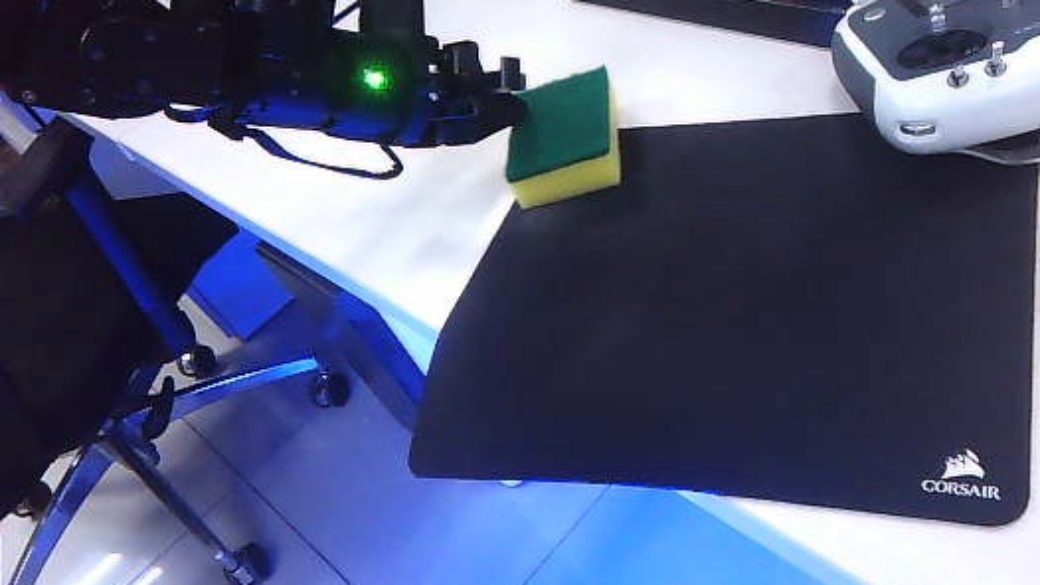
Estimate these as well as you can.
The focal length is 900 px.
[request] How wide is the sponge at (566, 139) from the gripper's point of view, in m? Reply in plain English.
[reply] The width of the sponge at (566, 139) is 0.073 metres.
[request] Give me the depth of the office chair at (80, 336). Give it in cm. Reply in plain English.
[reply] The depth of the office chair at (80, 336) is 125.9 centimetres.
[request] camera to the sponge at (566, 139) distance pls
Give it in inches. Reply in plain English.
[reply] The z-distance from the camera to the sponge at (566, 139) is 22.6 inches.
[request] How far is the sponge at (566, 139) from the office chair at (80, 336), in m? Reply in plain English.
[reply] The distance from the sponge at (566, 139) to the office chair at (80, 336) is 1.019 metres.
